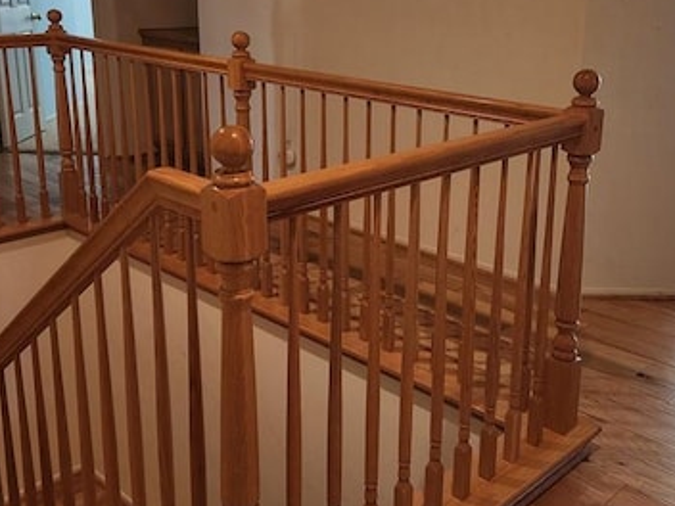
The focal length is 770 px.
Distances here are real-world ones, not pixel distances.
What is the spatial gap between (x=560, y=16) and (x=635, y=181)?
0.74 m

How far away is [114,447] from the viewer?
5.81 ft

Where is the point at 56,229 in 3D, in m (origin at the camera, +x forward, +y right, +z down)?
(4.06, -1.42, -0.13)

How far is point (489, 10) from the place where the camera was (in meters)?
3.10

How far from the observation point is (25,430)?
208 centimetres

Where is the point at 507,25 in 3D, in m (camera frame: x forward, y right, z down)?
(3.07, 0.70, -0.93)

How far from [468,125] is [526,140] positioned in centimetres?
169

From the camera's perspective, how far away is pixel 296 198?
1.26 m

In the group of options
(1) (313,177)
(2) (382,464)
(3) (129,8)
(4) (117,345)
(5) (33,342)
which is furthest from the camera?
(3) (129,8)

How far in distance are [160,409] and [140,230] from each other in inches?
15.0

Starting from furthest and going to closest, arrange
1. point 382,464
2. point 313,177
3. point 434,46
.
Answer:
point 434,46, point 382,464, point 313,177

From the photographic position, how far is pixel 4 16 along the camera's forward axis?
17.9ft

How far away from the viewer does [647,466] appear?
215 centimetres

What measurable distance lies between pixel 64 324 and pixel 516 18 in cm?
269

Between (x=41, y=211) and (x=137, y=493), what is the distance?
2.69 metres

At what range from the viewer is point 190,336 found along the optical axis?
4.61 feet

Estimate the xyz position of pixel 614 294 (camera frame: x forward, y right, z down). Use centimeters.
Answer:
(324, 118, 17)

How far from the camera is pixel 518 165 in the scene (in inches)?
127

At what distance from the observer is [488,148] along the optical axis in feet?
5.30

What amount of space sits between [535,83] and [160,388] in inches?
83.3

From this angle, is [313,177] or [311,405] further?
[311,405]

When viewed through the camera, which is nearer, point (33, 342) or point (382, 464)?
point (33, 342)

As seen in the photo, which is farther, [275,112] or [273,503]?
[275,112]
